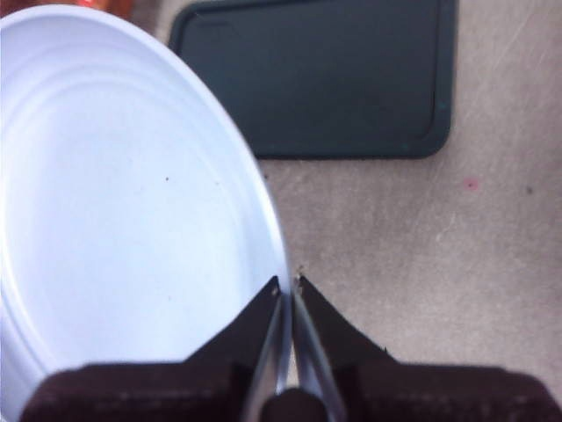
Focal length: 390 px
Please tell me whether pixel x=292, y=273 or pixel x=118, y=137 is farther from the camera. Tell me briefly.
Answer: Pixel x=292, y=273 is more distant.
Estimate how far from the lens the blue plate @ x=115, y=194 is. Tell me briefly. If it isn't there, say "unknown".
Answer: I'd estimate 0.171m.
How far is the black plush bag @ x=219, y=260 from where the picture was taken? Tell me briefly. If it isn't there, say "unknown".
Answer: unknown
